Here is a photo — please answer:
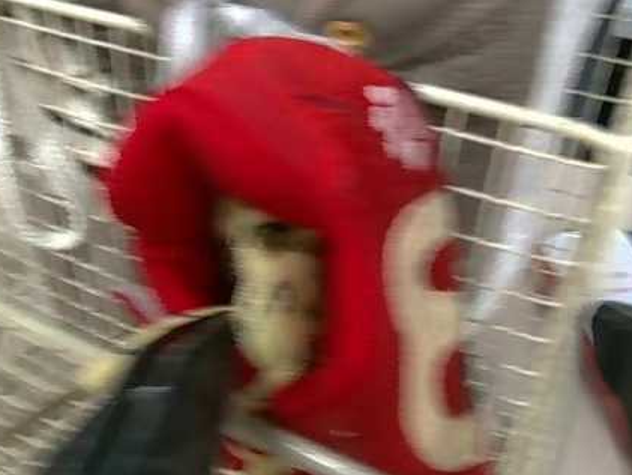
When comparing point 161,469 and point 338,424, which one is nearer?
point 161,469

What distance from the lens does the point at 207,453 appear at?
8.2 cm

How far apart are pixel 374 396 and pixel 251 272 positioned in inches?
1.16

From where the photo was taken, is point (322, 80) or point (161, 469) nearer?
point (161, 469)

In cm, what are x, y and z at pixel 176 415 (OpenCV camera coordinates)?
(-1.8, 2.2, 7.4)

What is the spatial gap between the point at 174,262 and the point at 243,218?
0.64 inches

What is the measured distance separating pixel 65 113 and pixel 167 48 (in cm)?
6.8

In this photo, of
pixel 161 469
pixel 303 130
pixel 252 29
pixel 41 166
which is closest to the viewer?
pixel 161 469

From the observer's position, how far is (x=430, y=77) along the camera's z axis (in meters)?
0.13

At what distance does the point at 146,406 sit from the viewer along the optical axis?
0.234 ft

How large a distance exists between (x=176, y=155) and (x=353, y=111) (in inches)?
1.20

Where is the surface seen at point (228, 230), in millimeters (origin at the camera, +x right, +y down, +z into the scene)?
(-15, -1, 102)

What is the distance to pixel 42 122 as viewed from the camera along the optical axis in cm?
19.3

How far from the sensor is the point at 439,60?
0.414 ft

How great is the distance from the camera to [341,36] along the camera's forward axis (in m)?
0.13

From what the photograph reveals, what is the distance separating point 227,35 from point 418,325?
81 mm

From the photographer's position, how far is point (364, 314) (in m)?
0.10

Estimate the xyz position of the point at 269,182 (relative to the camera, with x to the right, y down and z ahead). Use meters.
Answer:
(-0.007, -0.008, 0.093)

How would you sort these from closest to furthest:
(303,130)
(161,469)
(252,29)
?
(161,469) < (303,130) < (252,29)

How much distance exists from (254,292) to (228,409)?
2.1cm

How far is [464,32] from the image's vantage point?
0.12 metres

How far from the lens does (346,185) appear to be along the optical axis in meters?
0.09

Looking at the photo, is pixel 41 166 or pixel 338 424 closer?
pixel 338 424
